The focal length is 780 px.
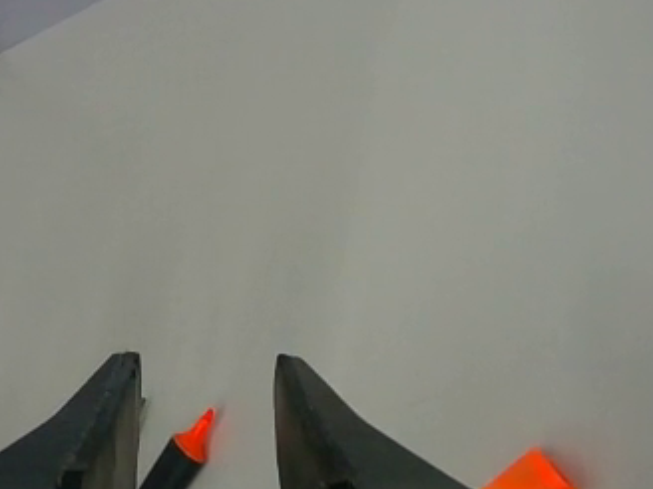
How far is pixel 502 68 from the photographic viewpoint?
0.440 metres

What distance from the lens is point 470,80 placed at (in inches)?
17.73

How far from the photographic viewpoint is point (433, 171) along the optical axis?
438 mm

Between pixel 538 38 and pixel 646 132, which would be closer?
pixel 646 132

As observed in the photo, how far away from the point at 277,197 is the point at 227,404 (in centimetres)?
13.7

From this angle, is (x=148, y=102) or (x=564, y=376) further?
(x=148, y=102)

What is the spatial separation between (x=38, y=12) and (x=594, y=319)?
2.331 ft

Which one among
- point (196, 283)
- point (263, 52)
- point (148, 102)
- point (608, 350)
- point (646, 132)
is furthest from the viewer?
point (148, 102)

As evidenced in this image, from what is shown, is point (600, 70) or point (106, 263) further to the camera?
point (106, 263)

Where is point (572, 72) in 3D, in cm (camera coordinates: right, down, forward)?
(12.1, -8.6, 41.2)

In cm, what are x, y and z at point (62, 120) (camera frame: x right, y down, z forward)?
(-25.9, -12.3, 74.3)

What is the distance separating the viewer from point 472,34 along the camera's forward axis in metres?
0.464

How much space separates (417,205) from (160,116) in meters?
0.286

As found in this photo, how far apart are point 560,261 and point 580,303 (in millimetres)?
24

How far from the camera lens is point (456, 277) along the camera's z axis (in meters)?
0.399

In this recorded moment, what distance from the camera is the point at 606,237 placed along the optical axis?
14.30 inches

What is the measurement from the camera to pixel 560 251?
1.224ft

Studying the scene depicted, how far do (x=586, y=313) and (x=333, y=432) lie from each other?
27.2 cm

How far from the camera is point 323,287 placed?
447 millimetres

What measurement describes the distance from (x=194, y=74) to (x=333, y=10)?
0.136m

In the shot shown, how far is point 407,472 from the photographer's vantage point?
0.300ft

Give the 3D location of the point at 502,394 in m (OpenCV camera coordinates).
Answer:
(0.077, 0.067, 0.358)

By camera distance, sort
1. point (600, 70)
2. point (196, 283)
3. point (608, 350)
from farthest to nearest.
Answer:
1. point (196, 283)
2. point (600, 70)
3. point (608, 350)
